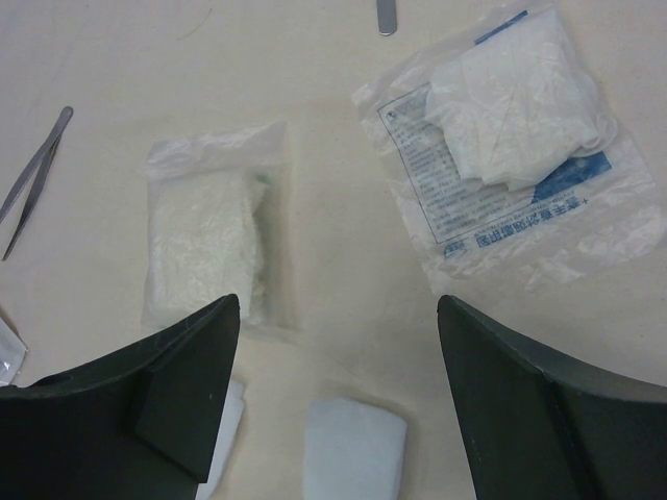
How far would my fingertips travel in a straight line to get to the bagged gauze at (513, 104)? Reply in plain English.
approx 119 mm

